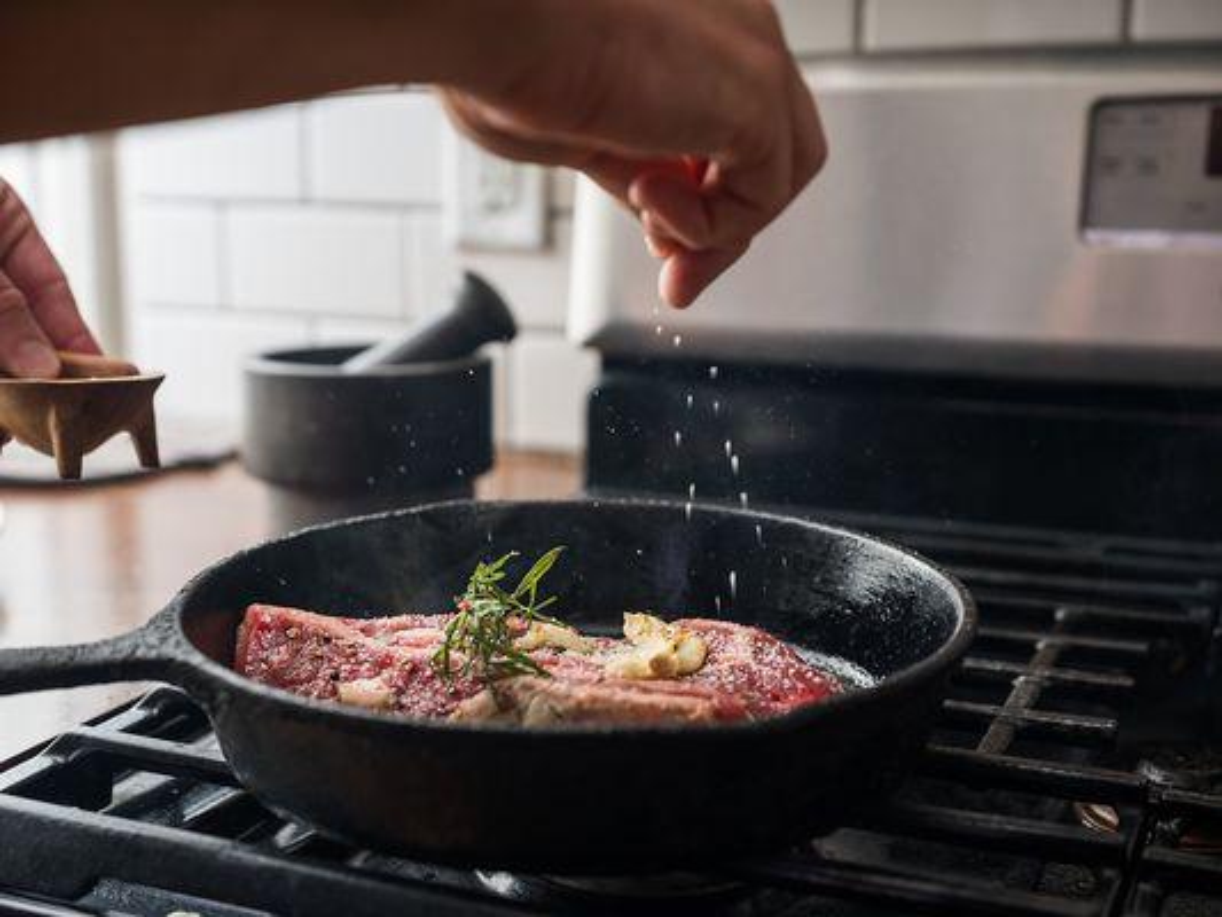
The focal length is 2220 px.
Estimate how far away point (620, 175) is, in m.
0.783
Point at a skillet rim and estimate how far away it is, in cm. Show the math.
Position in the image: (590, 732)
Edges: (177, 643), (975, 629)
Size in pixels = √((975 − 177)² + (643 − 629)²) = 798 px
Actual size ≈ 23.8 cm
Depth = focal length × actual size ÷ size in pixels = 2220 × 23.8 ÷ 798 = 66.2 cm
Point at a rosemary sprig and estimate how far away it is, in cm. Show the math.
Position in the image: (494, 622)
Edges: (452, 679), (558, 546)
Size in pixels = √((558 − 452)² + (679 − 546)²) = 170 px
Actual size ≈ 5.9 cm
Depth = focal length × actual size ÷ size in pixels = 2220 × 5.9 ÷ 170 = 77.0 cm
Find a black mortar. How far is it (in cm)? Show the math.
Position in the image: (363, 432)
Edges: (244, 436), (491, 427)
Size in pixels = √((491 − 244)² + (436 − 427)²) = 247 px
Actual size ≈ 12.1 cm
Depth = focal length × actual size ÷ size in pixels = 2220 × 12.1 ÷ 247 = 108.8 cm
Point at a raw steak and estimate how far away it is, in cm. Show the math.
Position in the image: (519, 698)
Edges: (239, 656), (835, 688)
Size in pixels = √((835 − 239)² + (688 − 656)²) = 597 px
Actual size ≈ 20.6 cm
Depth = focal length × actual size ÷ size in pixels = 2220 × 20.6 ÷ 597 = 76.6 cm
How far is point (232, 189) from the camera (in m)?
1.463
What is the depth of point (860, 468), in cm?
109.0
